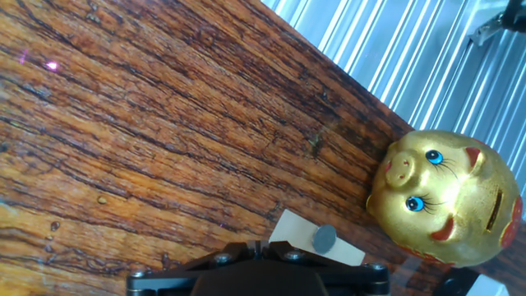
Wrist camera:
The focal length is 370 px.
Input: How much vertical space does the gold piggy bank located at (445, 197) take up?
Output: It stands 12.2 cm high.
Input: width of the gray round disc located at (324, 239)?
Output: Just about 2.3 cm.
